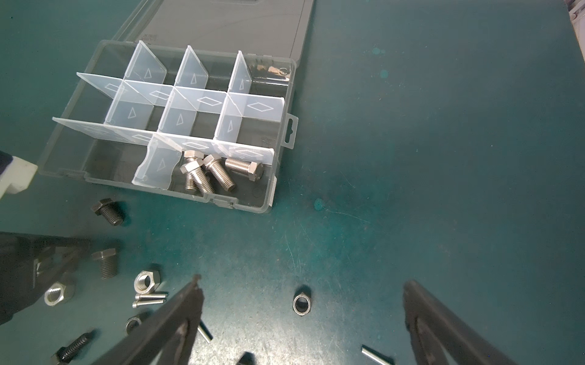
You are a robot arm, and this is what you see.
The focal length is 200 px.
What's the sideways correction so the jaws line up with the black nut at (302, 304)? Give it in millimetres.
right 4 millimetres

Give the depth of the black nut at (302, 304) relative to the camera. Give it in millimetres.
245 millimetres

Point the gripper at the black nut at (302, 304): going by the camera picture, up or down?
down

